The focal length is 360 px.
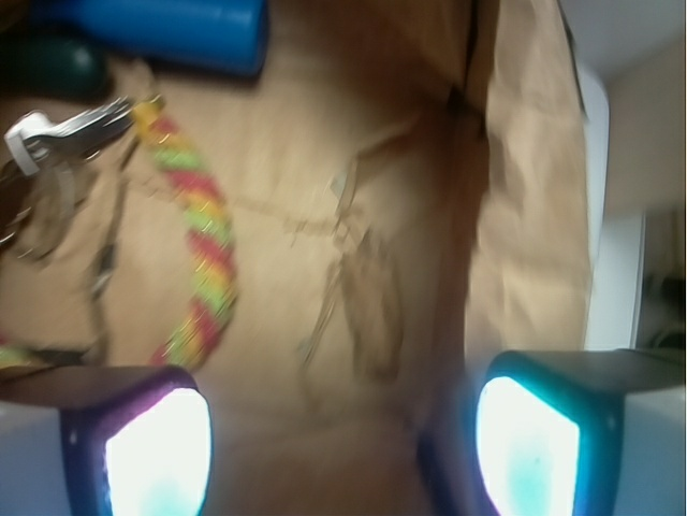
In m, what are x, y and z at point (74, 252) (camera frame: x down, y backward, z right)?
(-0.005, -0.154, -0.114)

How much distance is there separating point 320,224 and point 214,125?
6.9 centimetres

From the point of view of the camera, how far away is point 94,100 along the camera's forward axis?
0.520 ft

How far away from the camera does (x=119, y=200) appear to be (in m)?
0.16

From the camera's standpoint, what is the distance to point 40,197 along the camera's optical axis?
0.15 metres

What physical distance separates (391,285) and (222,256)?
7.9cm

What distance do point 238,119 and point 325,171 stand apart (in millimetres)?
49

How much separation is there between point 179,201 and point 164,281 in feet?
0.12

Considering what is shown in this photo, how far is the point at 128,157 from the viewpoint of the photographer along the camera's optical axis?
0.16m

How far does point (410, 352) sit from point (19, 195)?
19.6 cm

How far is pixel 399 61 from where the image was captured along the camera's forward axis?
0.586ft

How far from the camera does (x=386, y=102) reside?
0.17 meters

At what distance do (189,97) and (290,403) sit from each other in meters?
0.15

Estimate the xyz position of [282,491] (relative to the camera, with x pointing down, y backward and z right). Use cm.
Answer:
(10.6, -15.9, -2.0)

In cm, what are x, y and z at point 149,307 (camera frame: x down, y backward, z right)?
(2.0, -15.8, -8.0)

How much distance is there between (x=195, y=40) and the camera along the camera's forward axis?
150 mm

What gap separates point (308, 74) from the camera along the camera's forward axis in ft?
0.56

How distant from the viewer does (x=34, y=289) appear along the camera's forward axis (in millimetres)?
151
